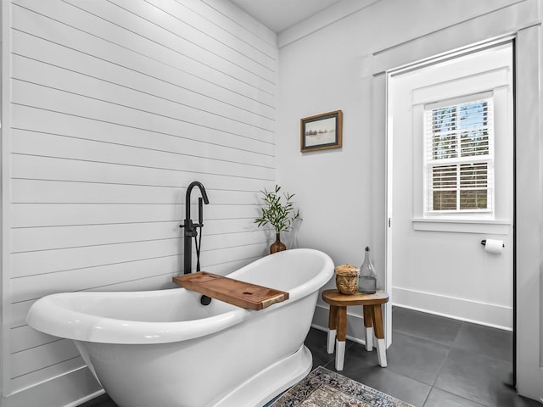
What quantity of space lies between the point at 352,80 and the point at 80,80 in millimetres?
1944

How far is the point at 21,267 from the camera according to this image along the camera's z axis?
147 centimetres

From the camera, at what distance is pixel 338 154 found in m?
2.57

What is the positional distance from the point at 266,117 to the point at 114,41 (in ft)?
4.70

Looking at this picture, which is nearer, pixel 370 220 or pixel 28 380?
pixel 28 380

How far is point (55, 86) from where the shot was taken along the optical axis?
1.58m

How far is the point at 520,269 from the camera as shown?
1.73m

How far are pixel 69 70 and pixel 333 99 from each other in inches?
75.4

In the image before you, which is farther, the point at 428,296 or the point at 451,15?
the point at 428,296

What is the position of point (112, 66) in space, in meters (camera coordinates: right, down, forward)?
(-0.96, -0.83, 1.80)

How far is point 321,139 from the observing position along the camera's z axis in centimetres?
265

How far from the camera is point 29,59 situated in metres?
1.50

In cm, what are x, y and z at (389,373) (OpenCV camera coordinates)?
(76, 109, 193)

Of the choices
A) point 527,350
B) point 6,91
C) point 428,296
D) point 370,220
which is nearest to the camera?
point 6,91

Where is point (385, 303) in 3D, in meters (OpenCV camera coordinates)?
(0.80, 0.69, 2.09)

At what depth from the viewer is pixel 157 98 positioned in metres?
2.03

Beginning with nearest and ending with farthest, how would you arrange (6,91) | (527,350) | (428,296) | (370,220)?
(6,91)
(527,350)
(370,220)
(428,296)

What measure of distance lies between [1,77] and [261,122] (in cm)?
187

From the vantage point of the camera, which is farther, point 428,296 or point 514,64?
point 428,296

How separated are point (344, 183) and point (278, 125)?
952 mm

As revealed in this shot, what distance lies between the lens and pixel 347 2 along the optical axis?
2.49m

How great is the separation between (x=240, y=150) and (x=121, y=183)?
3.53 ft

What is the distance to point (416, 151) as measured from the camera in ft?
10.3
